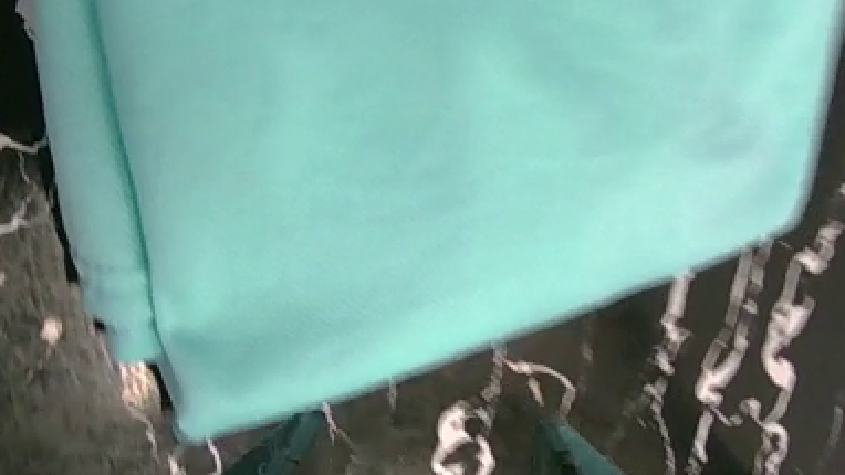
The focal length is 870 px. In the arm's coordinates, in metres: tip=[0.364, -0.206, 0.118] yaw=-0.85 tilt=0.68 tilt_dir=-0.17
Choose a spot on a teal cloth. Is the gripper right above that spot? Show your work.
Teal cloth: at (421, 69)
Spot straight below the gripper: (255, 271)
Offset right in the image ≈ 0.047 m
Offset up in the image ≈ 0.046 m
Image right, in the arm's axes = (cos(yaw), sin(yaw)) = (cos(-0.85), sin(-0.85)) = (0.660, -0.751)
Image up, in the arm's axes = (-sin(yaw), cos(yaw)) = (0.751, 0.660)
Move = offset right × image right + offset up × image up = 0.047 × (0.660, -0.751) + 0.046 × (0.751, 0.660) = (0.066, -0.005) m
Target = tip + move = (0.364, -0.206) + (0.066, -0.005) = (0.430, -0.211) m
Distance to move = √(0.066² + (-0.005)²) = 0.066 m
Lined up (within 0.02 m)? 0.066 ≥ 0.02, so no
